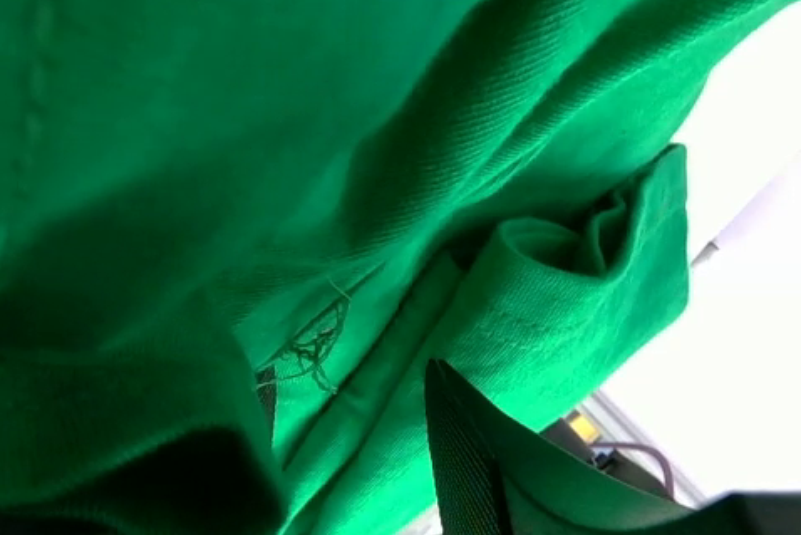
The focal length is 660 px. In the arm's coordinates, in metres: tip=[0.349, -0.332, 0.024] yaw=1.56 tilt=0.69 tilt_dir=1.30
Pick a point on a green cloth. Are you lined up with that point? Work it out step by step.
Green cloth: at (166, 140)
Where the gripper would land, going straight down: (342, 364)
Offset right in the picture ≈ -0.020 m
Offset up in the picture ≈ 0.084 m
Picture right, in the arm's axes = (cos(yaw), sin(yaw)) = (cos(1.56), sin(1.56)) = (0.011, 1.000)
Picture up, in the arm's axes = (-sin(yaw), cos(yaw)) = (-1.000, 0.011)
Move = offset right × picture right + offset up × picture up = -0.020 × (0.011, 1.000) + 0.084 × (-1.000, 0.011) = (-0.084, -0.019) m
New position = tip + move = (0.349, -0.332) + (-0.084, -0.019) = (0.265, -0.351) m
Distance to move = √((-0.084)² + (-0.019)²) = 0.086 m
Lined up (within 0.02 m)? 0.086 ≥ 0.02, so no
